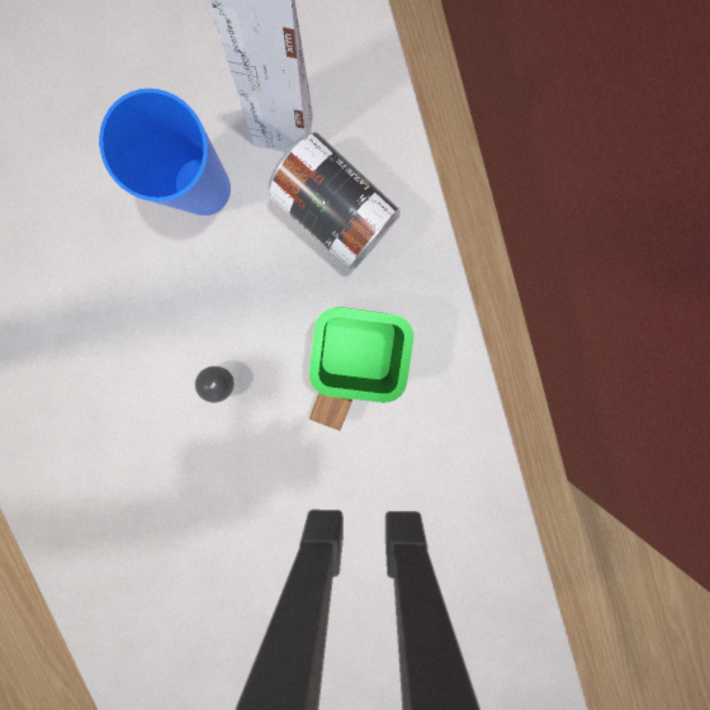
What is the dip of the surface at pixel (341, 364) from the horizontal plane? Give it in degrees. 0
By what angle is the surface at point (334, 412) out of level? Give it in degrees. 0
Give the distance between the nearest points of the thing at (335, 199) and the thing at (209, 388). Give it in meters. 0.165
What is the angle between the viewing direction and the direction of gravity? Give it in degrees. 8
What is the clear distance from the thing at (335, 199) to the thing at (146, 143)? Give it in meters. 0.043
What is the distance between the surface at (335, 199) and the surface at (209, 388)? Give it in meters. 0.220
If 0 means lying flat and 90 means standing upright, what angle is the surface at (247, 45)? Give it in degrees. 79
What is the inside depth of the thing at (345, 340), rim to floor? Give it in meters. 0.071
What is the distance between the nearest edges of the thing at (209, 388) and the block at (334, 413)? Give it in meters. 0.087
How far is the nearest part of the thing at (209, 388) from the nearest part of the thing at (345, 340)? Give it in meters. 0.087
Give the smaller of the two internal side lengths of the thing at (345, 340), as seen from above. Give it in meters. 0.065
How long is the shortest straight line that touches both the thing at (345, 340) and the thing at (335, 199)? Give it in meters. 0.039
